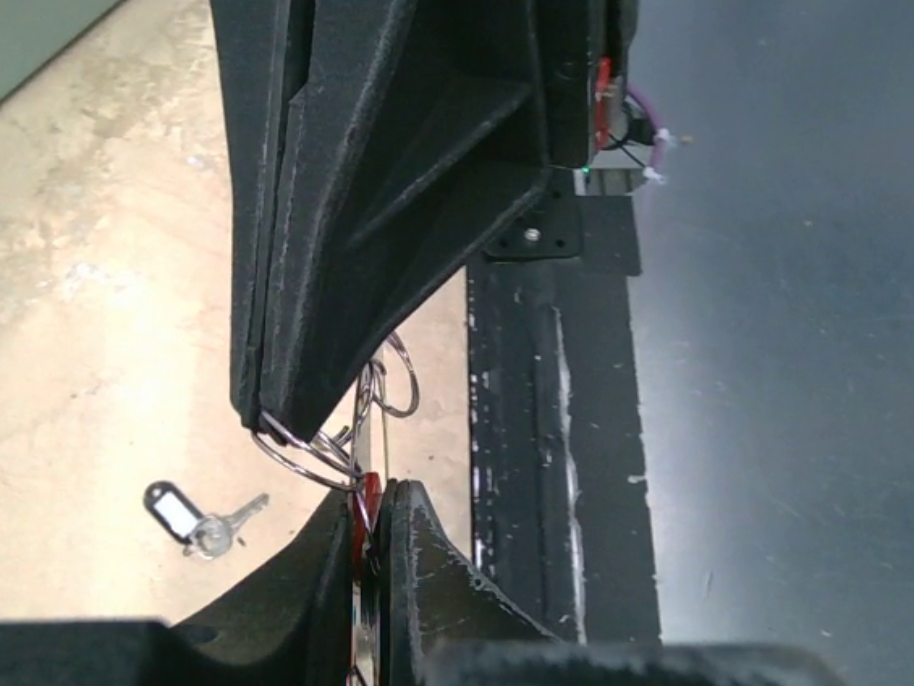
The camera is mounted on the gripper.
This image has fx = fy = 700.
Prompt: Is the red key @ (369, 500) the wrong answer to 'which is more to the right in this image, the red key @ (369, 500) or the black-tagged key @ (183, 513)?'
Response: No.

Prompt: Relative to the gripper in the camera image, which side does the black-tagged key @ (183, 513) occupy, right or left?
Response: Left.

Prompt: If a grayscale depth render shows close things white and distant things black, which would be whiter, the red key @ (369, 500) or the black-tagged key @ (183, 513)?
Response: The red key.

